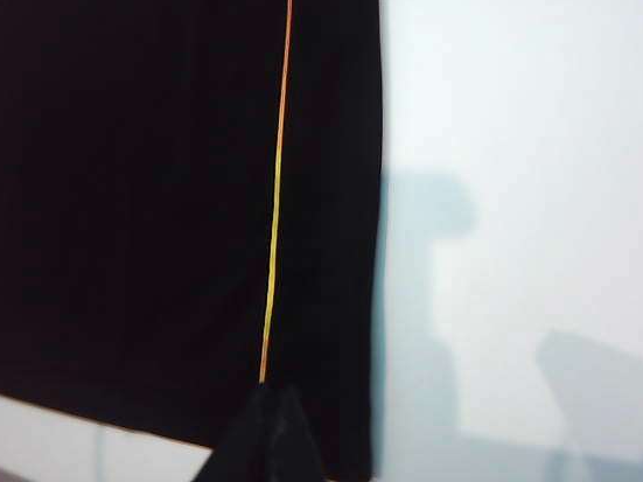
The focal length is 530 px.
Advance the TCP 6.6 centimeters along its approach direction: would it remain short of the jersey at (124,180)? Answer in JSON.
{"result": true}

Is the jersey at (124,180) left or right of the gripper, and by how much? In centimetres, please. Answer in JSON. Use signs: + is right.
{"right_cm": -9.1}

